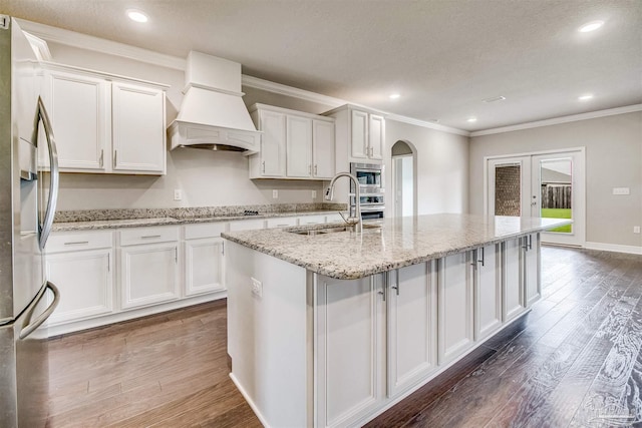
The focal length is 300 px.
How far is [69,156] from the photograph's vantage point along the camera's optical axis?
2674mm

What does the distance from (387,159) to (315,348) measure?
5.05 m

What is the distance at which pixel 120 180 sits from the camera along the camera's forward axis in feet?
10.4

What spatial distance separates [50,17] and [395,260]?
11.7ft

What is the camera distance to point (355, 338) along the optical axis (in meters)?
1.35

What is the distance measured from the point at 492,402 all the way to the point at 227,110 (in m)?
3.44

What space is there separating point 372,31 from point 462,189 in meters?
5.56

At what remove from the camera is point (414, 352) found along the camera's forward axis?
1640mm

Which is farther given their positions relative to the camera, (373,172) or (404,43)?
(373,172)

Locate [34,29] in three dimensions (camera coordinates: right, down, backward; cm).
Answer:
(-260, -168, -273)

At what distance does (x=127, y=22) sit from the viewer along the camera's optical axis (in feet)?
8.87

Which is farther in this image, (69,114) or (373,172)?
(373,172)

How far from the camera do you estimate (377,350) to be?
1.44m

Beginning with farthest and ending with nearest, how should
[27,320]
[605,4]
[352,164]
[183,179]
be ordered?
[352,164], [183,179], [605,4], [27,320]

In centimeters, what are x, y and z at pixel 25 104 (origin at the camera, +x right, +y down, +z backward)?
(-106, -39, -108)

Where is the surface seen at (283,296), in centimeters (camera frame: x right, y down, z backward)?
(-17, 36, -133)

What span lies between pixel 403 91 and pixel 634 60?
2643mm

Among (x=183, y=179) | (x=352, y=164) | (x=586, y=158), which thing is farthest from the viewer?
(x=586, y=158)

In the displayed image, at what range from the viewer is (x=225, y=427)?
1478 mm

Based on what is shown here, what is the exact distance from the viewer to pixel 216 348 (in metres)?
2.25

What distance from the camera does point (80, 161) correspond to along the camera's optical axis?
2.73m

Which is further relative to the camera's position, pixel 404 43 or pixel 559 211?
pixel 559 211

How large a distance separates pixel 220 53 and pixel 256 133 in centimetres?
92
